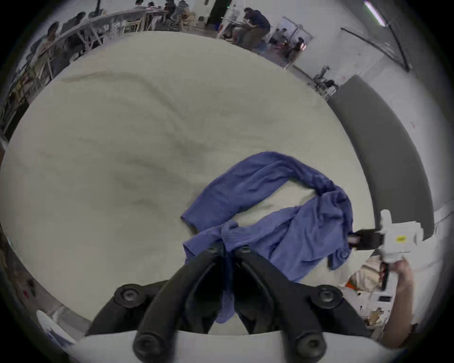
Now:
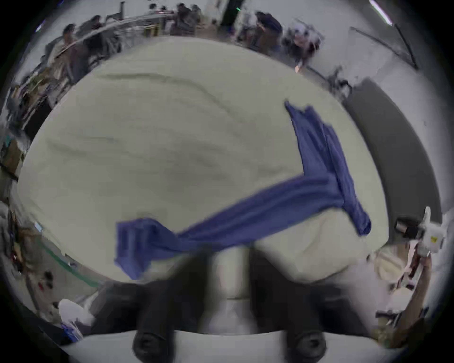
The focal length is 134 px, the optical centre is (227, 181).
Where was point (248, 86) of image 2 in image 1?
[214, 84]
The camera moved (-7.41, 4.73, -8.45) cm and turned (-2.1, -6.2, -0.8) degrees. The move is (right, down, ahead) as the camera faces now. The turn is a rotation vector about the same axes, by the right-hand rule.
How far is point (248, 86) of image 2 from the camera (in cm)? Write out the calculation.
Same point in image 1: (214, 84)
Lens distortion: too large to triangulate
Depth by eye ≈ 40.3 cm
